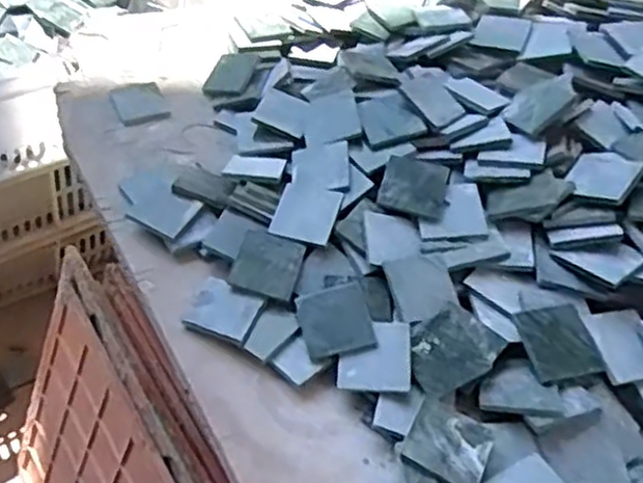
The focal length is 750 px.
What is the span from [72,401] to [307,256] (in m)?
0.35

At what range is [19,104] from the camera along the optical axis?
78.7 cm

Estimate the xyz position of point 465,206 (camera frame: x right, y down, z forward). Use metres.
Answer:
(0.110, -0.030, 0.627)

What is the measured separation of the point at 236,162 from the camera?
65.0 cm

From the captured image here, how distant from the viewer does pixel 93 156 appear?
2.142ft

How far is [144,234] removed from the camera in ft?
1.99

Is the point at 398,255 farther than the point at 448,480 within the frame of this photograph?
Yes

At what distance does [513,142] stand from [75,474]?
1.828 feet

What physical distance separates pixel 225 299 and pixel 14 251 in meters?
0.54

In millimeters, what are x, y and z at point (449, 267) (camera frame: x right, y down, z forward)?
(94, 18, 604)

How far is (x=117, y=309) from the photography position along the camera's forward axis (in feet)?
2.41

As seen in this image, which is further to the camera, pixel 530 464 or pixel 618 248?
pixel 618 248

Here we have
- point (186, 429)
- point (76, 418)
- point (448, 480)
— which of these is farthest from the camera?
point (76, 418)

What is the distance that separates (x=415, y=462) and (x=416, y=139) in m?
0.27

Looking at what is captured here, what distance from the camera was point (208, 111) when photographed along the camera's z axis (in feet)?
2.35

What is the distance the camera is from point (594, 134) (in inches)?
26.75

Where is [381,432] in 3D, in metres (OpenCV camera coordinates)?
(0.037, 0.128, 0.543)

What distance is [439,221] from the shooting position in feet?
2.04

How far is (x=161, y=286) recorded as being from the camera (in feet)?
1.94

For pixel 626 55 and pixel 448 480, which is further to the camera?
pixel 626 55

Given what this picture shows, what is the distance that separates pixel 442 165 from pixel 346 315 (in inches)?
6.34

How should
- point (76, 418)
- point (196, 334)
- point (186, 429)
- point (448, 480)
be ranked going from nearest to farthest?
point (448, 480) < point (196, 334) < point (186, 429) < point (76, 418)

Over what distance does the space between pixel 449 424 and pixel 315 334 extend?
0.353 feet
